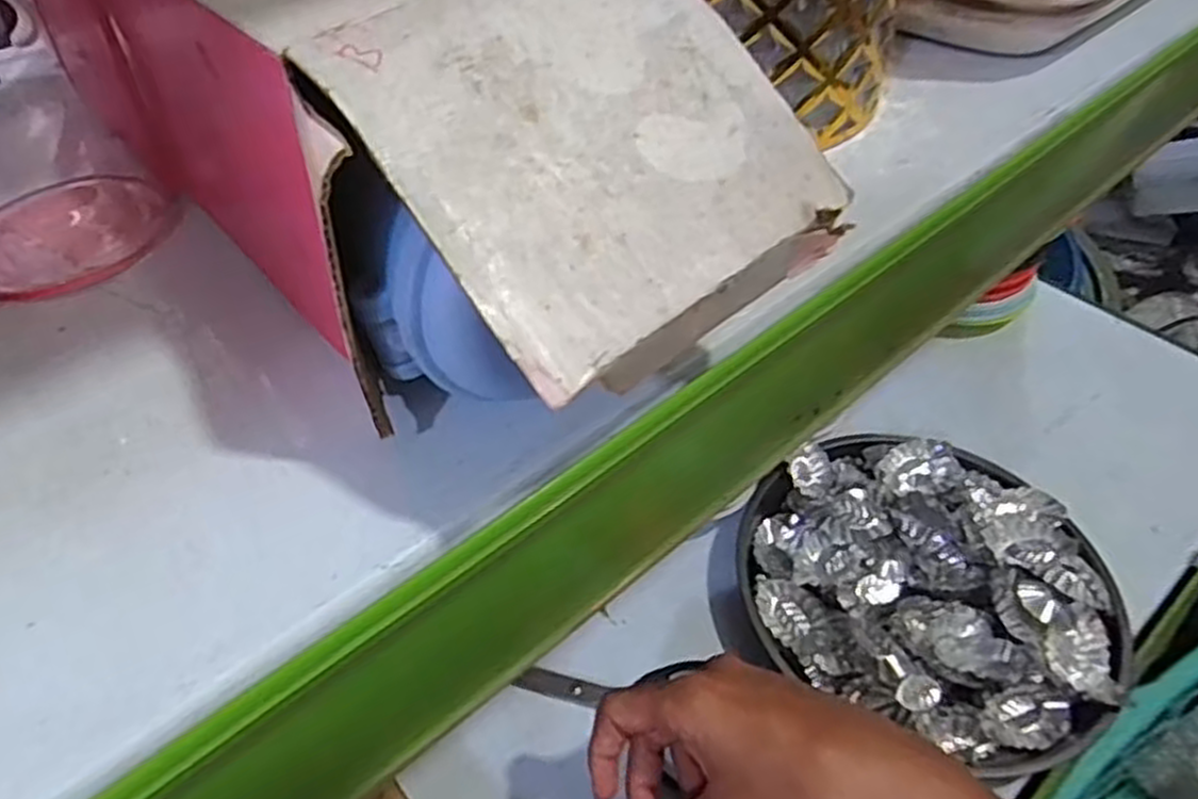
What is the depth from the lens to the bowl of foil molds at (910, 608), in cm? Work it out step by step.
Edge pixels: (751, 496), (1124, 695)
Physical size parallel to the image plane ≈ 26.1 cm
Apparent size = √((1124 − 751)² + (695 − 496)²) = 423 px
Focal length ≈ 810 px
Depth = focal length × physical size / apparent size = 810 × 26.1 / 423 = 50.0 cm
